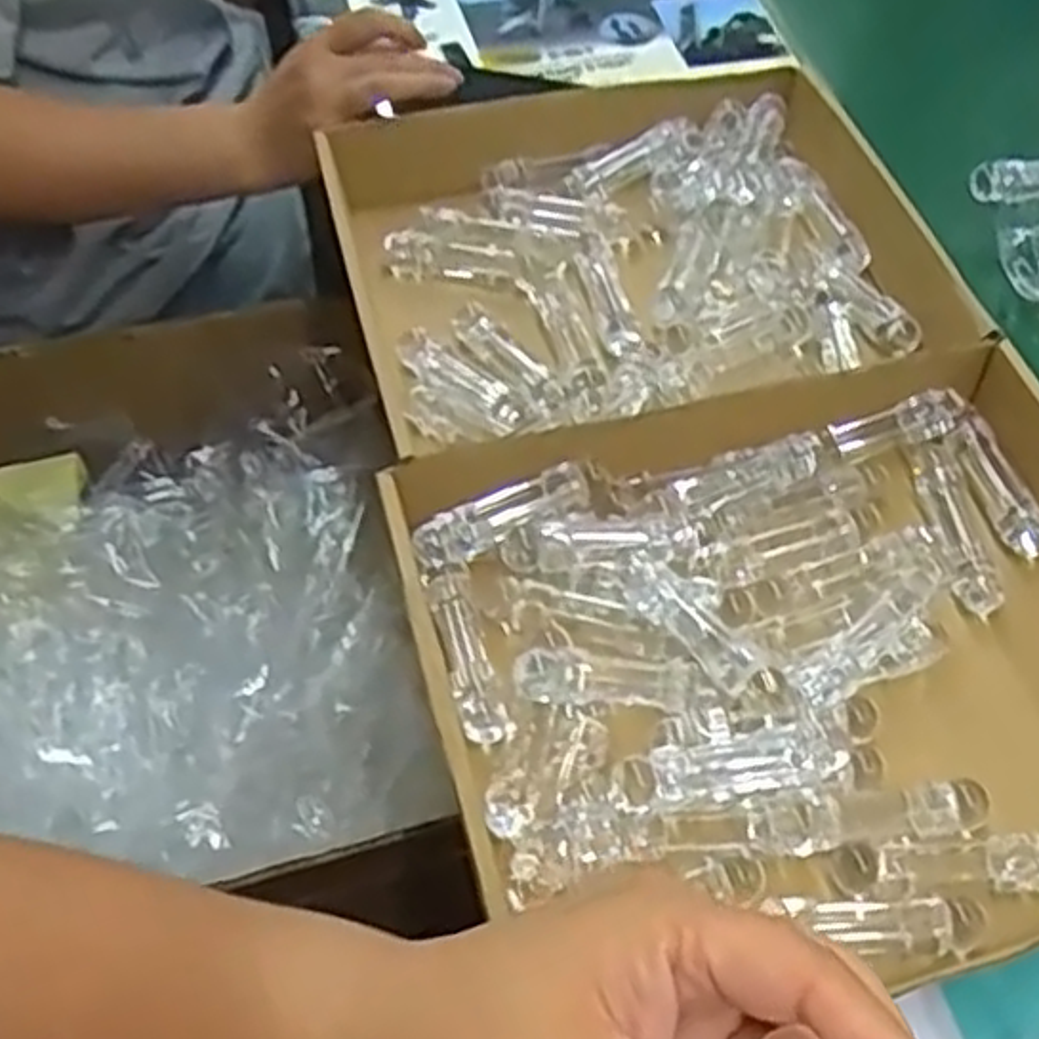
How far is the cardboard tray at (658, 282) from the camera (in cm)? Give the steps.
Edges: (354, 304), (905, 195)
Physical size: about 32.5 cm
Size in pixels = sqrt((905 - 354)^2 + (304 - 195)^2) = 562 px
Focal length: about 1160 px
Depth = focal length * physical size / size in pixels = 1160 * 32.5 / 562 = 67.1 cm
